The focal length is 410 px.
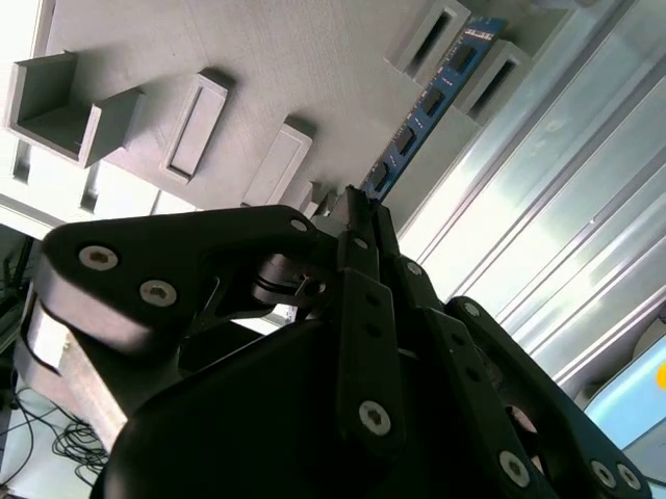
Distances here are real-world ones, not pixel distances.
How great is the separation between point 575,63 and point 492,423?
20.5cm

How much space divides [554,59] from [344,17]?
107 millimetres

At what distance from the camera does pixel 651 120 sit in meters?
0.219

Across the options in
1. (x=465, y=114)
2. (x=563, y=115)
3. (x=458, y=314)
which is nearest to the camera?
(x=458, y=314)

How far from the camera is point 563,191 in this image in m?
0.240

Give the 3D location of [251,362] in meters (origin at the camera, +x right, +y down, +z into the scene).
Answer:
(-0.014, 0.020, 0.072)

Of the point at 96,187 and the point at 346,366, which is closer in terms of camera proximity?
the point at 346,366

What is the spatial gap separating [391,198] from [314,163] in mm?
49

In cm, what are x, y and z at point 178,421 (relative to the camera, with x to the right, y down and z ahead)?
(-2.1, 2.4, 5.7)

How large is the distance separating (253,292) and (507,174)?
18.4 centimetres

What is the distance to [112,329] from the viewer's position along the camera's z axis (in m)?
0.066

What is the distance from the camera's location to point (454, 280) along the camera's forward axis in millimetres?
274

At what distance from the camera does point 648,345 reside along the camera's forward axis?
275mm

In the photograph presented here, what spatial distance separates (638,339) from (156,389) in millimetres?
342

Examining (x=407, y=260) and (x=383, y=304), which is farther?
(x=407, y=260)

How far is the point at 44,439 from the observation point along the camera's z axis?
1564 mm

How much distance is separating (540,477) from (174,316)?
6.7 cm

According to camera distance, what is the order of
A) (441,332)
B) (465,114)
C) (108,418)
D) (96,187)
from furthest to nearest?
(96,187)
(465,114)
(441,332)
(108,418)

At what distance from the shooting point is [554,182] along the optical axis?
0.238 m

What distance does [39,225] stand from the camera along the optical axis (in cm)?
25.9

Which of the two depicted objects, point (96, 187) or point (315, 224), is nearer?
point (315, 224)

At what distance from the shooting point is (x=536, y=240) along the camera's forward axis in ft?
0.845

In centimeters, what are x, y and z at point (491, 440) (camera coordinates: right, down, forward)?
(2.7, 3.3, 6.9)
